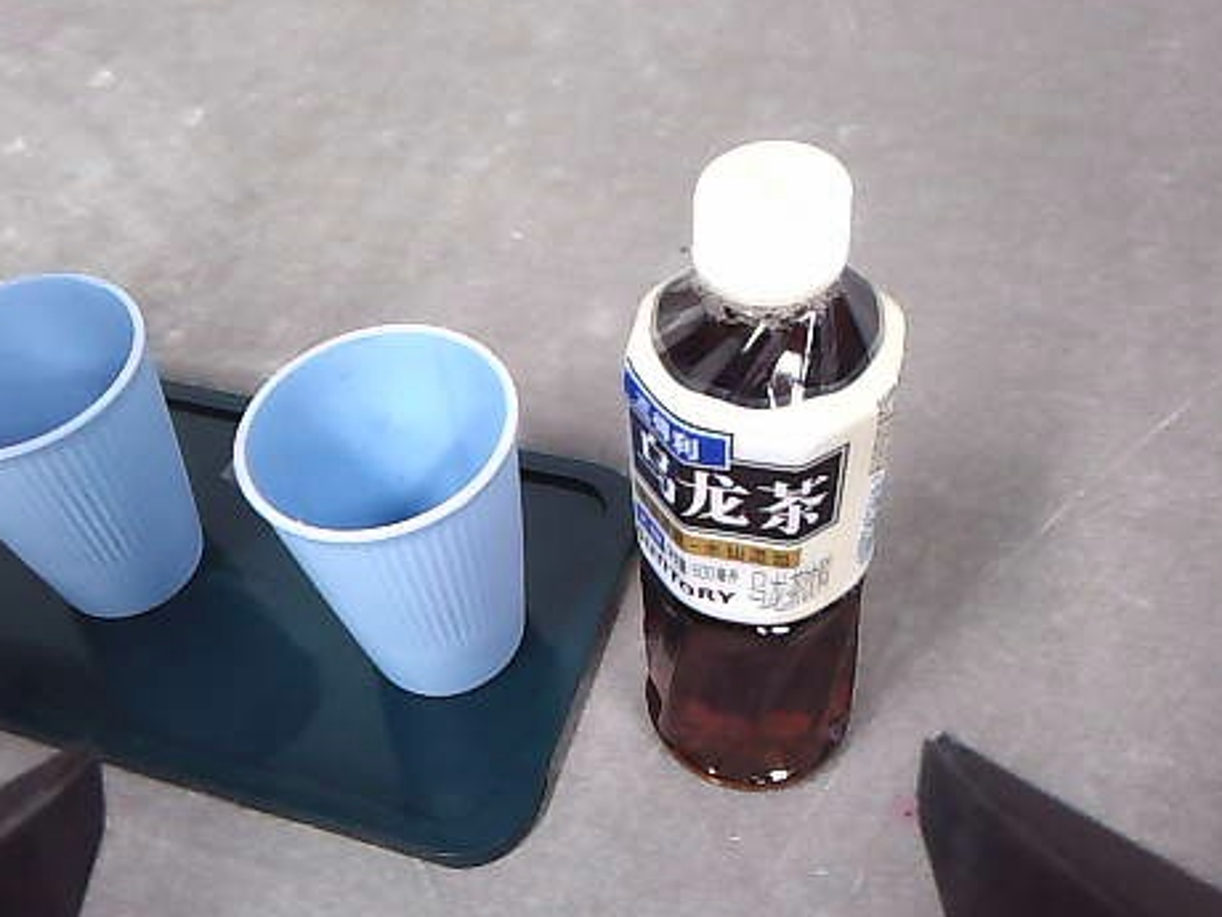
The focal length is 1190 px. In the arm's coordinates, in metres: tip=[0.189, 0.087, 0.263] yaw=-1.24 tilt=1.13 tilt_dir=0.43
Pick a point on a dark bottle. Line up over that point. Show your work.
Dark bottle: pixel (758, 482)
Going straight down, the gripper lands: below the picture
Error right in the picture ≈ 0.036 m
Error up in the picture ≈ 0.114 m
Picture right, in the arm's axes = (cos(yaw), sin(yaw)) = (cos(-1.24), sin(-1.24)) = (0.325, -0.946)
Picture up, in the arm's axes = (-sin(yaw), cos(yaw)) = (0.946, 0.325)
Move = error right × picture right + error up × picture up = 0.036 × (0.325, -0.946) + 0.114 × (0.946, 0.325) = (0.120, 0.003) m
Target = tip + move = (0.189, 0.087) + (0.120, 0.003) = (0.309, 0.090) m
Distance to move = √(0.120² + 0.003²) = 0.120 m
Lined up before moving (within 0.02 m)? 0.120 ≥ 0.02, so no
